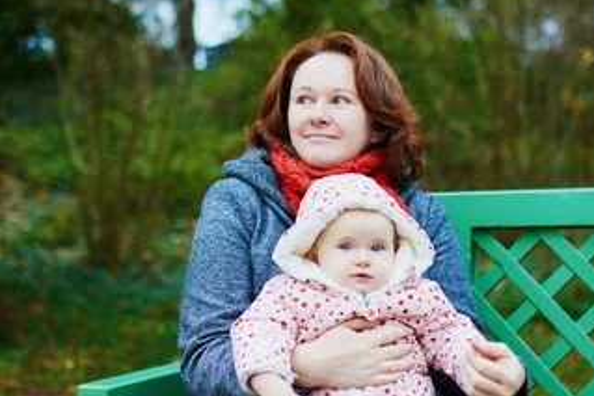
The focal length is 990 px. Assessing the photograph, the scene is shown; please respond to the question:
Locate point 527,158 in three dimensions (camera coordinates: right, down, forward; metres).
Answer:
(2.05, -0.35, 8.80)

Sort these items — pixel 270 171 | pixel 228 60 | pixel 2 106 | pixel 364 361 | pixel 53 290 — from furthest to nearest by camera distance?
pixel 228 60, pixel 53 290, pixel 2 106, pixel 270 171, pixel 364 361

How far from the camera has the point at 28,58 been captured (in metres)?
6.58

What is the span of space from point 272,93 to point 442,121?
6.37 metres

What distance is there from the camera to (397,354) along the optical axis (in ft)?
7.53

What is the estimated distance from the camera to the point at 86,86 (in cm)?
901

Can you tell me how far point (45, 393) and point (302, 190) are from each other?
12.8ft

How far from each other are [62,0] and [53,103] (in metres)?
1.12

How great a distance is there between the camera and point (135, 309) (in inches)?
317

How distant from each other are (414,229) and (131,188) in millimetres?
7293

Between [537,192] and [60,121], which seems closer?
[537,192]

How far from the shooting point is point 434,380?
2.56 metres

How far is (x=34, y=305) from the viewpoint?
796 cm

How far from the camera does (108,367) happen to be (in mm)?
6519

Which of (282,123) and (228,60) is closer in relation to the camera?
(282,123)

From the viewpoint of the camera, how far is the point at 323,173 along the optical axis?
2634mm

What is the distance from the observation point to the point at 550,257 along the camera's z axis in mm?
8553

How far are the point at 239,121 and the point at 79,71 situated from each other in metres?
2.05

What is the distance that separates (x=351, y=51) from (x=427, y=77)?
6.20 metres

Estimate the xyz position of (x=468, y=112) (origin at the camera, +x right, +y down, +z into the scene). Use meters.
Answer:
(1.56, -0.78, 9.03)

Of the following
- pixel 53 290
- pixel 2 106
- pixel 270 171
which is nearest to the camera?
pixel 270 171

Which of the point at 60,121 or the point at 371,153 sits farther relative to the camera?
the point at 60,121

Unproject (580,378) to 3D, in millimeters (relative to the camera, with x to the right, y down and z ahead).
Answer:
(1761, 1124, 6122)
